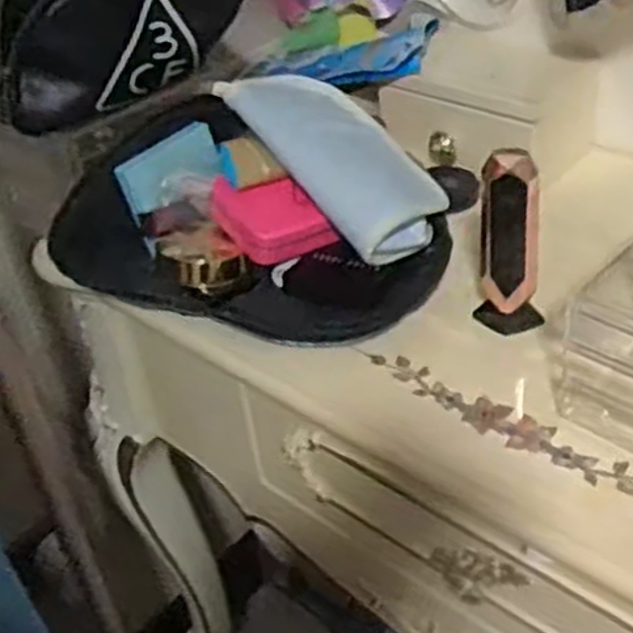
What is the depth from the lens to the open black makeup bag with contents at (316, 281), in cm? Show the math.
Edge pixels: (85, 168), (443, 279)
Physical size across the line of sight ≈ 31.0 cm
Size in pixels = √((443 - 85)² + (279 - 168)²) = 375 px
Focal length ≈ 880 px
Distance = focal length × physical size / size in pixels = 880 × 31.0 / 375 = 72.7 cm
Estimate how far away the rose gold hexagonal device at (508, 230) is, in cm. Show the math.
Edge pixels: (502, 149), (509, 336)
Physical size across the line of sight ≈ 13.8 cm
Size in pixels = √((509 - 502)² + (336 - 149)²) = 187 px
Distance = focal length × physical size / size in pixels = 880 × 13.8 / 187 = 64.9 cm
